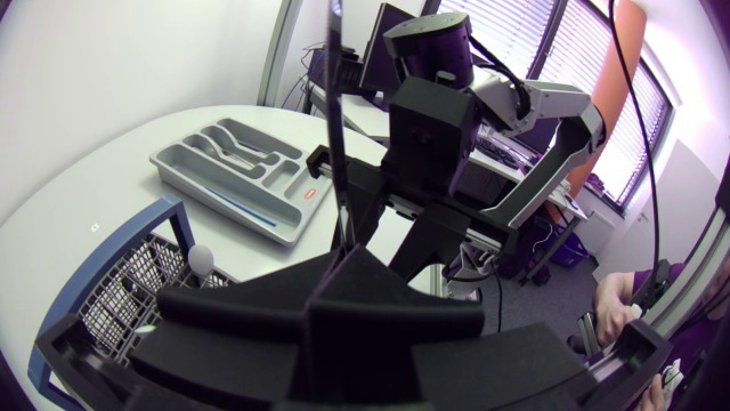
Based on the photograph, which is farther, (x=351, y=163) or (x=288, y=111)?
(x=288, y=111)

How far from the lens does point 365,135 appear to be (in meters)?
1.01

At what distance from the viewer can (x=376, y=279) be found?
0.224ft

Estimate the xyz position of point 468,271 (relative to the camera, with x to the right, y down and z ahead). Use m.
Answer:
(0.191, 0.142, 0.388)

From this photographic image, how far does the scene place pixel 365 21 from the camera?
1799 mm

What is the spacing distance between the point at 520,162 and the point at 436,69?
5.800 feet

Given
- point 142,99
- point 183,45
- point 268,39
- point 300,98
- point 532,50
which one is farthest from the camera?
point 532,50

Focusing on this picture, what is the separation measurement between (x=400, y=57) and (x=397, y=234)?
1.481ft

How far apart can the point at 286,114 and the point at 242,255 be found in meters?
0.65

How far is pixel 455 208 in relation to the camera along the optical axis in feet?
0.50

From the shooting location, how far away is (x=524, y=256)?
1505 mm

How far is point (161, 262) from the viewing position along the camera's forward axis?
0.694ft

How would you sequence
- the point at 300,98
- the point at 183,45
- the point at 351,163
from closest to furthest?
the point at 351,163 → the point at 183,45 → the point at 300,98

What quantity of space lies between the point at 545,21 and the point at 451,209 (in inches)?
111.06

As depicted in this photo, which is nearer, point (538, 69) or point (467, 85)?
point (467, 85)

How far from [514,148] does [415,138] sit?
2125 mm

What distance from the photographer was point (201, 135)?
0.53 metres

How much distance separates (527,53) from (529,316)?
2.31m

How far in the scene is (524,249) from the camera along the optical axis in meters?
1.48

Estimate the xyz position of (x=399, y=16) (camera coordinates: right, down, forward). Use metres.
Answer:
(0.220, -0.821, 1.046)

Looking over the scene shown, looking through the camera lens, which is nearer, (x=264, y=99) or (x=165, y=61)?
(x=165, y=61)

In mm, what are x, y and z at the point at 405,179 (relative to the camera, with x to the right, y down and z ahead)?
(32, -4, 161)

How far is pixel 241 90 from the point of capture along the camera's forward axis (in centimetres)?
109.6
